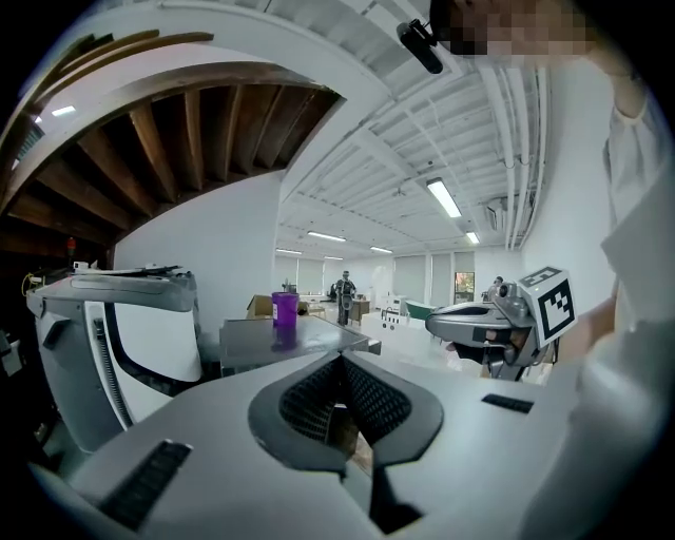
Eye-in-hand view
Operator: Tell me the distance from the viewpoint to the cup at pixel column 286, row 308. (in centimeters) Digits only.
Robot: 85.2
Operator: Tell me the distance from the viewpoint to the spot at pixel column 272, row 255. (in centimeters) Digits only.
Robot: 192.3
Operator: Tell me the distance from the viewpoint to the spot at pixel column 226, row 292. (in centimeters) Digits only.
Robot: 155.3
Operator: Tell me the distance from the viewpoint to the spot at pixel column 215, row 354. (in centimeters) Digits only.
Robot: 145.3
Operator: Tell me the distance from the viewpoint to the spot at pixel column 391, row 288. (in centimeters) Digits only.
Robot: 626.6
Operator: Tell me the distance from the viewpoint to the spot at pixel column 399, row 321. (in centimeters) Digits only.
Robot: 313.8
